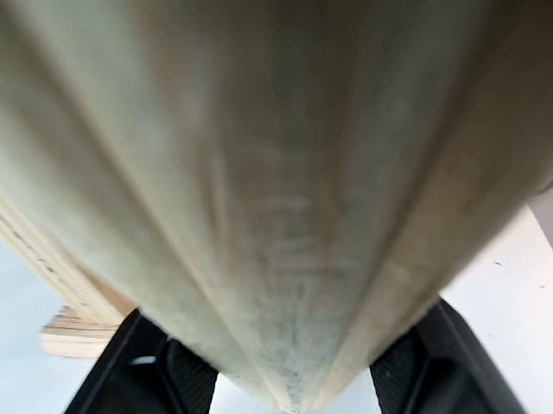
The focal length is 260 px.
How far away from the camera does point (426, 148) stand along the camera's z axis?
0.126 ft

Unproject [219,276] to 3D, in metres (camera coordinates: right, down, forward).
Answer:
(-0.013, 0.010, 0.051)

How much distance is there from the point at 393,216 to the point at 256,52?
0.105 feet

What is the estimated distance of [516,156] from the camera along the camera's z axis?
37mm

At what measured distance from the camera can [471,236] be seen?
0.159 ft

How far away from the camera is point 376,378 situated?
7.3cm

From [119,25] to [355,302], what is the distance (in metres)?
0.058

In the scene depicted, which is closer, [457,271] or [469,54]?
[469,54]

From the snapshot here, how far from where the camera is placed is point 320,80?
0.109ft

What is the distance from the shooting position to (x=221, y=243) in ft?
0.155

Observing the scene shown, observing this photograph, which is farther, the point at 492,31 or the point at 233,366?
the point at 233,366

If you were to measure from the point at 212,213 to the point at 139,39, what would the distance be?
0.025 meters

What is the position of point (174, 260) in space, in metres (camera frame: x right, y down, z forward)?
(-0.022, 0.007, 0.051)

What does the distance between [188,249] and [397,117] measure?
0.134 feet

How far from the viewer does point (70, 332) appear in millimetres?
217

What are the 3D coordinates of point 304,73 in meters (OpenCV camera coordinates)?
(0.002, -0.019, 0.033)

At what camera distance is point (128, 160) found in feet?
0.128

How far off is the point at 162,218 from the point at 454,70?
49 mm

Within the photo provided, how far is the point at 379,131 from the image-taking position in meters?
0.038

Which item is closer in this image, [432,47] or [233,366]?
[432,47]

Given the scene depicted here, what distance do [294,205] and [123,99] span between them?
1.12 inches
